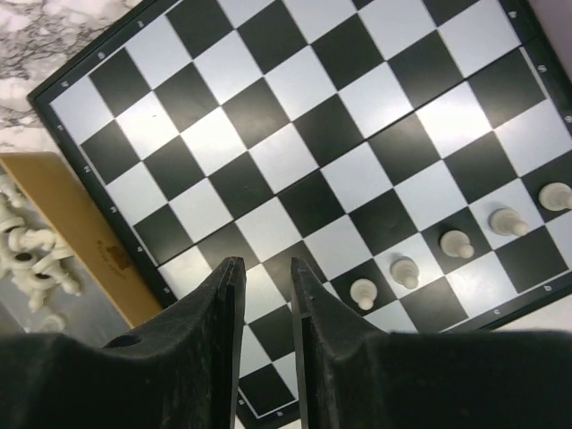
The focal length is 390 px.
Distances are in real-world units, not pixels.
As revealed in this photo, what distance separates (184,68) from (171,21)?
28mm

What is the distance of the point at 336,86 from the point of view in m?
0.225

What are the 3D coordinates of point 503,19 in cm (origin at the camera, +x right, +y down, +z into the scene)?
(11.7, -10.5, 20.9)

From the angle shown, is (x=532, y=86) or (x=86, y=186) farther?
(x=86, y=186)

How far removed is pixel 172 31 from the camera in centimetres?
23.1

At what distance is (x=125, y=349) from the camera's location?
6.2 centimetres

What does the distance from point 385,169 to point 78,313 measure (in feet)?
0.809

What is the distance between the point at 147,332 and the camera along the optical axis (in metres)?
0.077

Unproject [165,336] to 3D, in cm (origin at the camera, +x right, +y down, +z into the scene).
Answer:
(-2.3, 2.3, 7.4)

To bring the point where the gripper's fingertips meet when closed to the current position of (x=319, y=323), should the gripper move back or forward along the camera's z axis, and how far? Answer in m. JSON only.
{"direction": "back", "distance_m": 0.067}

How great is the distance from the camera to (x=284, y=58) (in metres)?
0.226

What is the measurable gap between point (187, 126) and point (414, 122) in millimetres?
136

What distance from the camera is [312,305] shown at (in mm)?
94

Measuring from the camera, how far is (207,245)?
252 mm

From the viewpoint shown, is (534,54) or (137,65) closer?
(534,54)

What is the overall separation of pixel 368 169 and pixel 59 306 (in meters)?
0.249

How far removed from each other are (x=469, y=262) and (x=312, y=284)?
0.527 ft

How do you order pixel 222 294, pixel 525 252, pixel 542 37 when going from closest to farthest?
pixel 222 294, pixel 542 37, pixel 525 252

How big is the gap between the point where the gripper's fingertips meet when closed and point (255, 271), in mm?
104

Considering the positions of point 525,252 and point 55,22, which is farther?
point 55,22

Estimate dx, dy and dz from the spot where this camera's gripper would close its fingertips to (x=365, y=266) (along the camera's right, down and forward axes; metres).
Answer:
(0.057, 0.013, 0.093)

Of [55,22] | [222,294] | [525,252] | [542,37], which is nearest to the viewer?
[222,294]

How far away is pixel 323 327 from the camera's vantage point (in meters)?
0.079

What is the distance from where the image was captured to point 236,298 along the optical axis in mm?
117

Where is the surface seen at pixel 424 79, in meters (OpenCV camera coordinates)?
(0.077, -0.076, 0.219)

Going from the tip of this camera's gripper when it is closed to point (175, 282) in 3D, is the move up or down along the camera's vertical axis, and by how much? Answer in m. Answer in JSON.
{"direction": "down", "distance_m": 0.026}

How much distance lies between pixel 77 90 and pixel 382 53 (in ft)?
0.624
